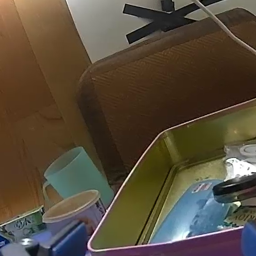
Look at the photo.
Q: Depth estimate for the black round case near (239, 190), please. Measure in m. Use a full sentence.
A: The camera sees the black round case near (239, 190) at a depth of 0.27 meters.
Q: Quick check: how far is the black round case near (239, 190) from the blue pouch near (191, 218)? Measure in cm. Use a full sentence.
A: Measured in 3D, the distance from the black round case near (239, 190) to the blue pouch near (191, 218) is 5 centimeters.
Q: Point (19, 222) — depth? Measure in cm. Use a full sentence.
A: The range from the camera to point (19, 222) is 55 centimeters.
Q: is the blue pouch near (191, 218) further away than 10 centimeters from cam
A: Yes
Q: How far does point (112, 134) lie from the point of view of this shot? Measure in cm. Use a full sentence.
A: The estimated depth of point (112, 134) from the camera is 57 centimeters.
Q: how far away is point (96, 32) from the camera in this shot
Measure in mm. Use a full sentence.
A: Measured from the camera, point (96, 32) is 580 millimeters away.
